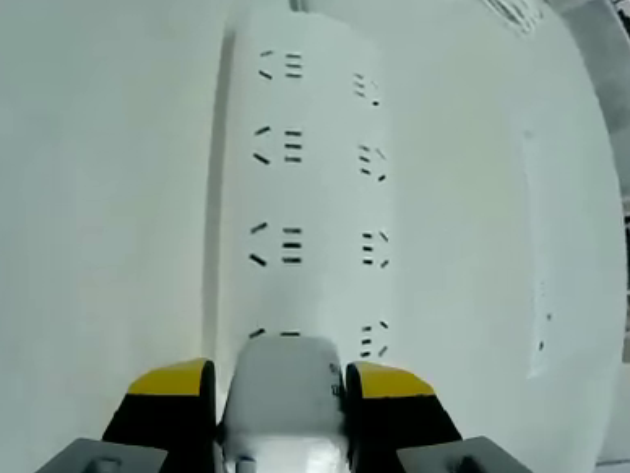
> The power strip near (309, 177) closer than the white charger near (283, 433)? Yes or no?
no
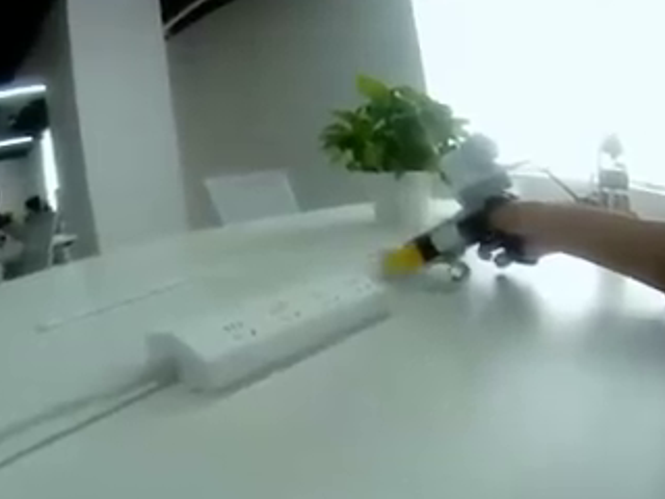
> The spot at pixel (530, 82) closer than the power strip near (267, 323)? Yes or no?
no
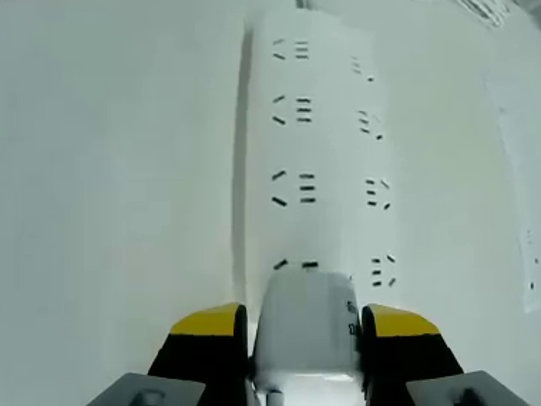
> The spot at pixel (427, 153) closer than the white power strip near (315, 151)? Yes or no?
no
